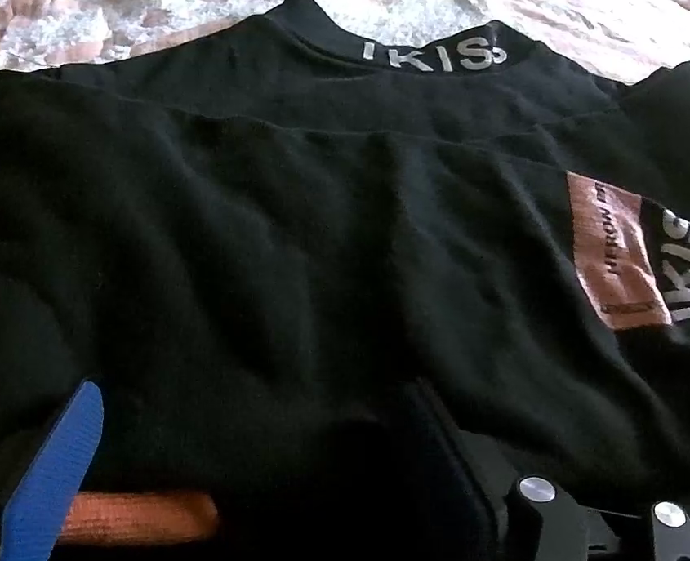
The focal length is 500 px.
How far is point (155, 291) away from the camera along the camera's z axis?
12.7cm

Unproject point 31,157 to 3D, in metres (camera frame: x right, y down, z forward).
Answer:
(-0.102, -0.041, 0.140)

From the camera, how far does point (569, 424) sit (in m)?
0.13

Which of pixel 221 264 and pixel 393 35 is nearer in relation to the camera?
pixel 221 264

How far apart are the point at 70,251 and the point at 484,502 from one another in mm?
121

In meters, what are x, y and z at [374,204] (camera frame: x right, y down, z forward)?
(0.010, -0.025, 0.163)

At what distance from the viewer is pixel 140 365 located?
0.376ft

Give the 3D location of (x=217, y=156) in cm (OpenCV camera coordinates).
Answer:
(-4.2, -4.2, 16.3)

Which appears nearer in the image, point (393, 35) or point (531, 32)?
point (393, 35)

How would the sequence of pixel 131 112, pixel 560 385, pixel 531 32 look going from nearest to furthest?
pixel 560 385, pixel 131 112, pixel 531 32

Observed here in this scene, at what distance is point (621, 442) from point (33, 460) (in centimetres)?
15.0

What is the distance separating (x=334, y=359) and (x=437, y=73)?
0.544 feet

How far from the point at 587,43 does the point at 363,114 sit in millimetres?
250

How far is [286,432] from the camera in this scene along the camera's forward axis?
111 mm

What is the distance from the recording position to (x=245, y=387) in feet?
0.39

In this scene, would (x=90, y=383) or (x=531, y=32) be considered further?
(x=531, y=32)

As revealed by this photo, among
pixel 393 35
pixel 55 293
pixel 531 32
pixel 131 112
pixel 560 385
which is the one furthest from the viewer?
pixel 531 32

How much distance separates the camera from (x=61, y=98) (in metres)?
0.16

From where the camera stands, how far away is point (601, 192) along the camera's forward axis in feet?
0.63

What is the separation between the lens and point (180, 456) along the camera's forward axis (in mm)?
101

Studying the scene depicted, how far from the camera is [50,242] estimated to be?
0.411 ft

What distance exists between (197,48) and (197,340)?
0.15 metres
